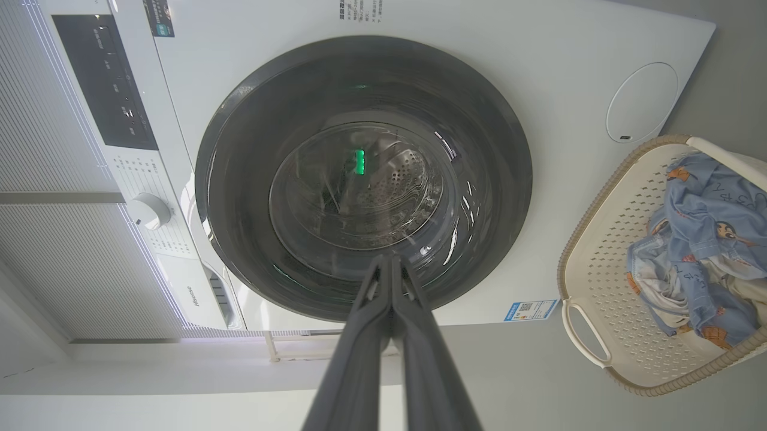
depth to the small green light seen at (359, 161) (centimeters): 44.8
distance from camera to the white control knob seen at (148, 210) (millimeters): 418
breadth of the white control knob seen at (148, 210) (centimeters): 5.2
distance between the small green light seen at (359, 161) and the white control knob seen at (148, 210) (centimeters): 31.2
